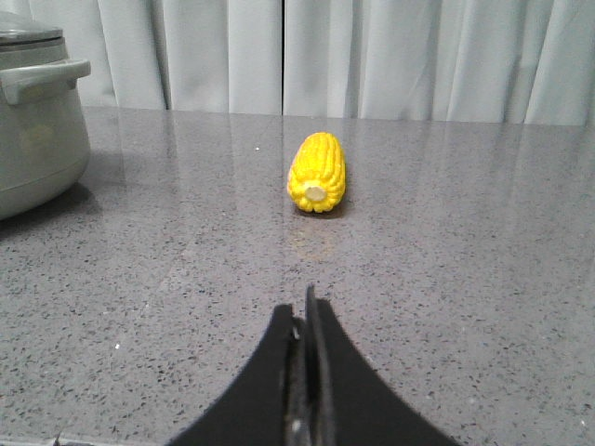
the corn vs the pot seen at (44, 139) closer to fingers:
corn
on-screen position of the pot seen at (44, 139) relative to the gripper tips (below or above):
above
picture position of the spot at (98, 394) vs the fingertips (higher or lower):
lower
